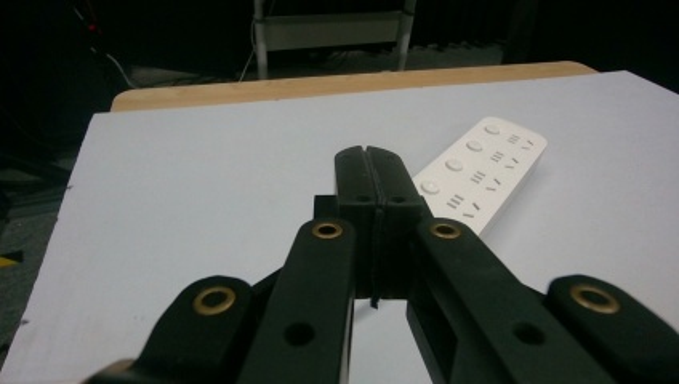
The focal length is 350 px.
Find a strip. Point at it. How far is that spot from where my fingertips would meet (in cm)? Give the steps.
Where the fingertips would meet: pixel (370, 198), depth ≈ 11.2 cm
Strip: pixel (484, 168), depth ≈ 30.9 cm
Ahead = object depth - fingertip depth = 30.9 - 11.2 = 19.7 cm
Right of the fingertips ≈ 11.9 cm
Down from the fingertips ≈ -2.3 cm
Straight-line distance = √(ahead² + right² + down²) = √(19.7² + 11.9² + (-2.3)²) = 23.1 cm
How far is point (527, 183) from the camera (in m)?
0.346
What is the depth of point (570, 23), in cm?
124.3
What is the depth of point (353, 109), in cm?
43.7
